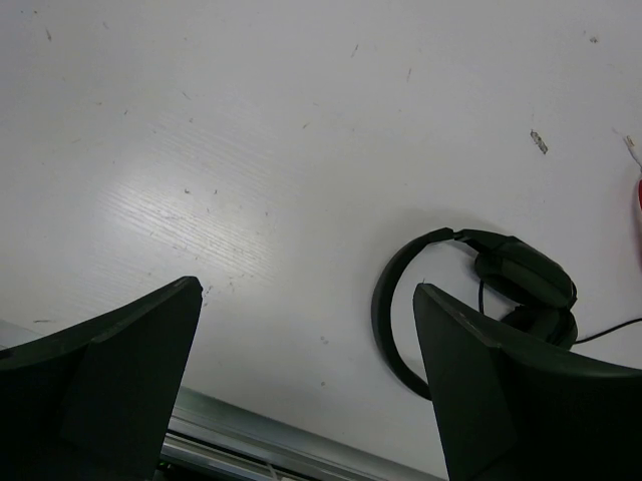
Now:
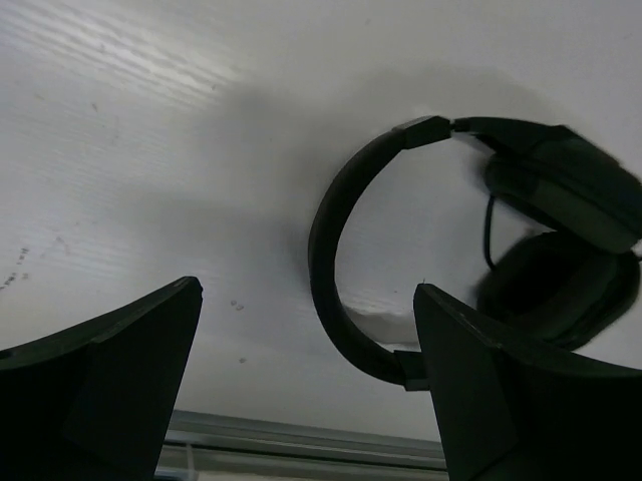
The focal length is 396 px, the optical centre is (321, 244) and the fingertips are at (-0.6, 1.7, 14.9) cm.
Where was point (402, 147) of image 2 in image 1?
[427, 242]
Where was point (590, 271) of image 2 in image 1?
[543, 318]
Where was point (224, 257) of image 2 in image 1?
[318, 308]
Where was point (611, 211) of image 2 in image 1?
[546, 279]
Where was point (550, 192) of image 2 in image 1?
[510, 266]
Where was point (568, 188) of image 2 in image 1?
[519, 265]
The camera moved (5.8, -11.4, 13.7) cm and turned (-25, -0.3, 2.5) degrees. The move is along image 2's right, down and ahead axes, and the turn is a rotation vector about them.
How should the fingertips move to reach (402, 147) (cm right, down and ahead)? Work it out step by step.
In image 1: (427, 242)
Lens distortion: small
Corrected for the turn = (427, 242) rotated by (25, 0.3, -2.5) degrees = (437, 51)
Parallax in y = 51 - 147 = -96 px
Pixels from centre = 51 - 244 = -193 px
Depth = (focal length · move down - pixels from centre · move ahead) / parallax = (396 · (-11.4) - (-193) · 13.7) / (-96) = (-4514.4 - (-2644.1)) / (-96) = -1870.3 / (-96) = 19.5 cm
Right of the camera = (x - centre x) · depth / focal length = (402 - 321) · 19.5 / 396 = 4.0 cm
Down from the camera = (y - centre y) · depth / focal length = (147 - 244) · 19.5 / 396 = -4.8 cm
From the fingertips = (right, down, depth) - fingertips = (4.0, -4.8, 19.5) - (-0.6, 1.7, 14.9) = (4.6, -6.5, 4.6) cm
Between the fingers? no
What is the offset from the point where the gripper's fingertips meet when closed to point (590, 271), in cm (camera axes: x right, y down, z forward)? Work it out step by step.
In image 1: (543, 318)
Lens distortion: small
Corrected for the turn = (543, 318) rotated by (25, 0.3, -2.5) degrees = (550, 132)
Parallax in y = 132 - 271 = -139 px
Pixels from centre = 132 - 244 = -112 px
Depth = (focal length · move down - pixels from centre · move ahead) / parallax = (396 · (-11.4) - (-112) · 13.7) / (-139) = (-4514.4 - (-1534.4)) / (-139) = -2980 / (-139) = 21.4 cm
Right of the camera ≈ 14.8 cm
Down from the camera ≈ 1.5 cm
From the fingertips = (right, down, depth) - fingertips = (14.8, 1.5, 21.4) - (-0.6, 1.7, 14.9) = (15.4, -0.2, 6.5) cm
Between the fingers? no
